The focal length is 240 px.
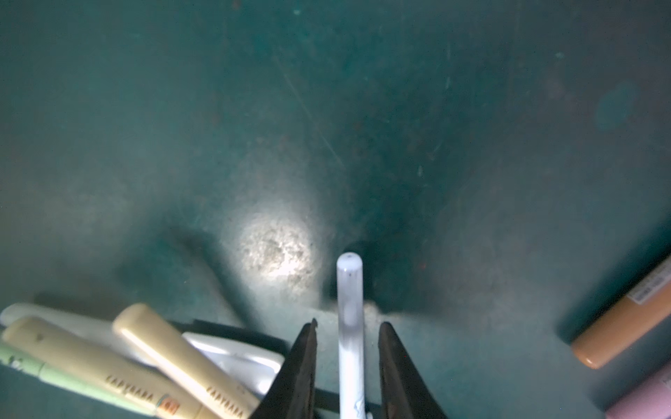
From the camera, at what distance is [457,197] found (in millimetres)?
91

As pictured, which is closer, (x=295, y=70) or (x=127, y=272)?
(x=295, y=70)

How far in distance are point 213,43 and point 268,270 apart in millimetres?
85

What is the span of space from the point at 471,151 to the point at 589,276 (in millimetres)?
71

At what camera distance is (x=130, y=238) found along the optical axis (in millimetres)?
105

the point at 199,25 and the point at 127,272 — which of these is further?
the point at 127,272

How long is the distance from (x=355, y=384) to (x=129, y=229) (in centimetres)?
11.9

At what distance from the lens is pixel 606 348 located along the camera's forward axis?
95 mm

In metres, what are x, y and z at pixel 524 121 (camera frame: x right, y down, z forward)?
(0.062, -0.027, 0.083)

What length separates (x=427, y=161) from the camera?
0.290ft

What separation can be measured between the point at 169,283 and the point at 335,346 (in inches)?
3.25

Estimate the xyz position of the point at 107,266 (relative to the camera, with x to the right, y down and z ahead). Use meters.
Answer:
(-0.112, 0.028, 0.109)

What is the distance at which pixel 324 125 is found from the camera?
0.088m

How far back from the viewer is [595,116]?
0.267 ft

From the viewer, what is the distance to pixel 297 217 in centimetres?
9.8

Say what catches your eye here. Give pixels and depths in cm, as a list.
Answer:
- pale white-blue pen [350, 290]: 9.4 cm

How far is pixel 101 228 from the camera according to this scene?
0.343ft
